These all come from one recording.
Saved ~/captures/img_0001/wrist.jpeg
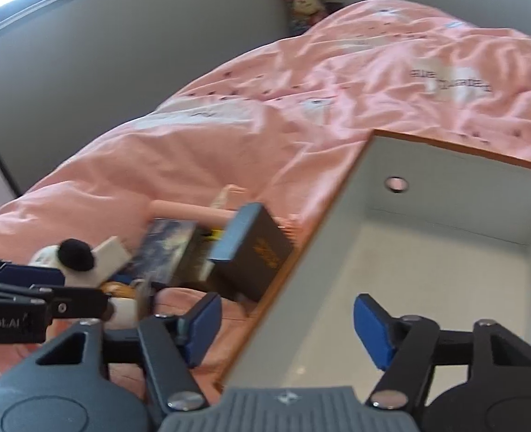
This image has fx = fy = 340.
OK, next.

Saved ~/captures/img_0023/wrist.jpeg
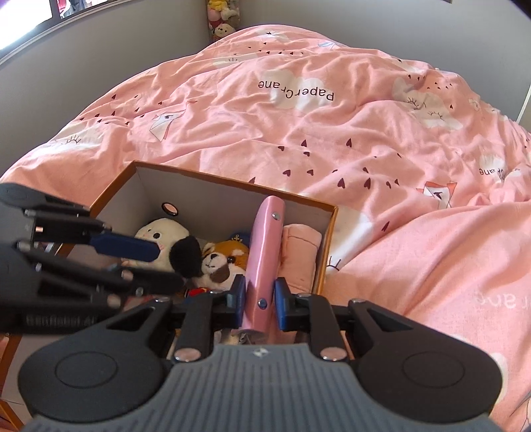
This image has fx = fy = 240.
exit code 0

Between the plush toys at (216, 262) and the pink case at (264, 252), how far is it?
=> 10.5 cm.
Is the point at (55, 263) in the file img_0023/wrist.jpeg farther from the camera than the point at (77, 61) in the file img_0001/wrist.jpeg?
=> No.
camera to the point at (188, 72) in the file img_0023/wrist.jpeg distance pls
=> 58.5 cm.
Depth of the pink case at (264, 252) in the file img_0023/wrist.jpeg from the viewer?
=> 14.1 cm.
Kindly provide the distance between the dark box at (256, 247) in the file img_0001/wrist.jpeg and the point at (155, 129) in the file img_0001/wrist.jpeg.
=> 27.3 cm.
